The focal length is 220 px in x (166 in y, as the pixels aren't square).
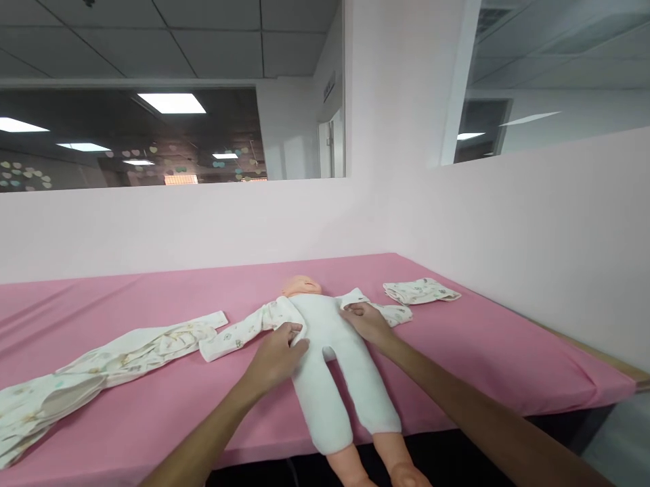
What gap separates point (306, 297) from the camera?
1.757ft

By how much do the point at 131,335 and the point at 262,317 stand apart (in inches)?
11.59

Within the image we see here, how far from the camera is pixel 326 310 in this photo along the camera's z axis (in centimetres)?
47.0

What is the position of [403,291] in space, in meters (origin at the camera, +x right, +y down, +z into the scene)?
(0.223, 0.184, 0.666)

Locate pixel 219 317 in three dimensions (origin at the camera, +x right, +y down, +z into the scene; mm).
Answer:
(-286, 268, 550)

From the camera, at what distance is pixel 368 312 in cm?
44.1

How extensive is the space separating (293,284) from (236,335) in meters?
0.211

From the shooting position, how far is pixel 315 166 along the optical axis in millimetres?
2094

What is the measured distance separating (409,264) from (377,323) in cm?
63.1

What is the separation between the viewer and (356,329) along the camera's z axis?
1.347ft

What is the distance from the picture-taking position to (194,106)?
208.6 centimetres

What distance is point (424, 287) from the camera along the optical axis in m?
0.691

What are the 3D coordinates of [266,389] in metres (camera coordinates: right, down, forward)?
(-0.074, 0.242, 0.263)

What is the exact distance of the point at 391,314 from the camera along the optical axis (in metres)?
0.541

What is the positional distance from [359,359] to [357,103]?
105.6 centimetres

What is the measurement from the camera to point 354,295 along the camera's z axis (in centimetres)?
52.4

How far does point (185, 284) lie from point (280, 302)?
1.788 ft
